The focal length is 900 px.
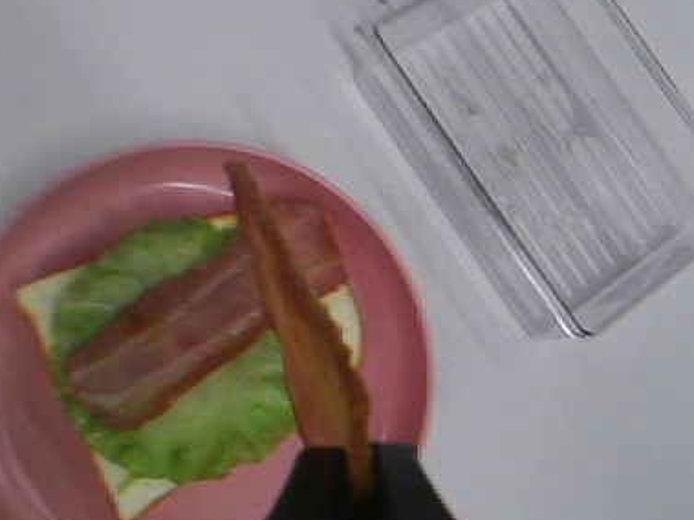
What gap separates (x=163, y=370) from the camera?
1.225 feet

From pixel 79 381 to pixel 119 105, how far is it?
0.471 ft

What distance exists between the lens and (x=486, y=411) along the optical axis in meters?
0.451

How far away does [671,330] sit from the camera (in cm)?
49.5

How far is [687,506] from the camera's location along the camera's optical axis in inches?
18.55

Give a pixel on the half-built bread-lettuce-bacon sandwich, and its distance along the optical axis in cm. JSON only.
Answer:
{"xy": [191, 425], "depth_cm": 37.4}

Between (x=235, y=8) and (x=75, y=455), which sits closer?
(x=75, y=455)

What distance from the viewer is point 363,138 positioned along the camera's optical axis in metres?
0.470

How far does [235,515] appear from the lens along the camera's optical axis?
39.5 cm

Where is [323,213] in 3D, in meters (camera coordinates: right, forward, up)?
(-0.011, 0.427, 0.022)

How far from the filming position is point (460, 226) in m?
0.469

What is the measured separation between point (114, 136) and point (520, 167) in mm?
214

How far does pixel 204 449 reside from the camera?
0.373 m

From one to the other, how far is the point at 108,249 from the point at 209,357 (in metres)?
0.064

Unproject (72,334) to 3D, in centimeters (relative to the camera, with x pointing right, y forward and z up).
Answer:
(-11.3, 37.3, -3.1)

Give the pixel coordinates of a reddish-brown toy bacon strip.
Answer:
[301, 323]

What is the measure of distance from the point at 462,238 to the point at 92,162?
0.190 metres

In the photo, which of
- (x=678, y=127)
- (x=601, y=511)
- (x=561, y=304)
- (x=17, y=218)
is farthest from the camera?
(x=678, y=127)

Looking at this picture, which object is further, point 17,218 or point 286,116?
point 286,116
